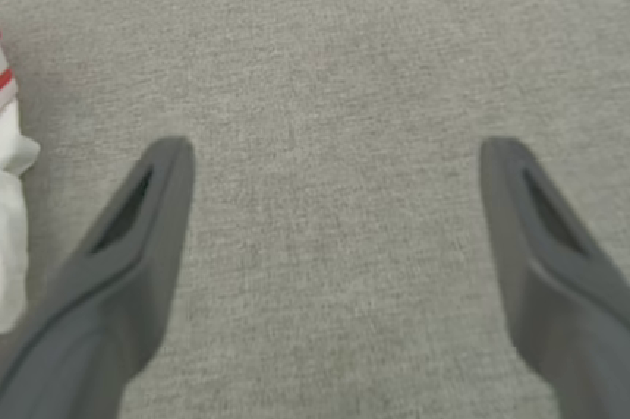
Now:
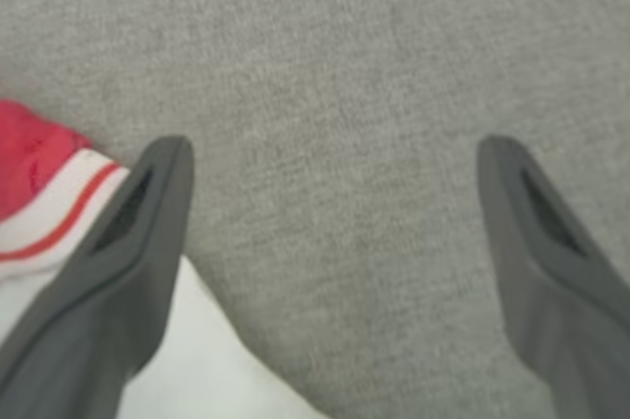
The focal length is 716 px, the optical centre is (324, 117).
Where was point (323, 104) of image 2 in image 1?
[431, 352]
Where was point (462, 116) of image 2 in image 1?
hidden
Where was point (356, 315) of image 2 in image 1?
out of view
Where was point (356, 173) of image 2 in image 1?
out of view
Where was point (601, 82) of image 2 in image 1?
out of view
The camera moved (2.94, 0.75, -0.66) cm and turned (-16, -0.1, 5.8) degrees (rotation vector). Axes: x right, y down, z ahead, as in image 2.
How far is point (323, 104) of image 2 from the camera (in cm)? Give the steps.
Same point in image 1: (431, 352)
Lens distortion: small
Without the rotation = (431, 352) rotated by (16, 0.1, -5.8) degrees = (439, 133)
Shift in x = 439 - 323 = 116 px
Pixels from centre = 439 - 324 = 115 px
Depth = (focal length × move right - pixels from centre × move ahead) / shift = (716 × 2.94 - 115 × (-0.66)) / 116 = (2105.04 - (-75.9)) / 116 = 2180.94 / 116 = 18.8 cm
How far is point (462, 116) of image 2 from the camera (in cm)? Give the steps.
Same point in image 1: hidden, so can't triangulate
Depth ≈ 17.6 cm
